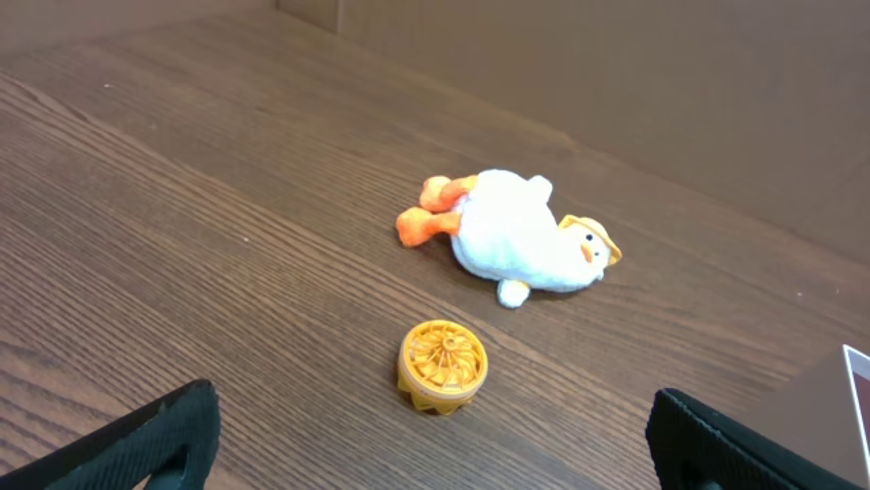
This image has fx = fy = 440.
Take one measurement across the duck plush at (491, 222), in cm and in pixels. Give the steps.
True span ≈ 15.2 cm
Endpoints: (426, 182), (592, 283)
Span in pixels = √((592 - 426)² + (283 - 182)²) = 194 px
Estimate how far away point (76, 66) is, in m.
0.421
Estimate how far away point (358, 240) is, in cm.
34.2
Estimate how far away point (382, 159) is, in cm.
43.2
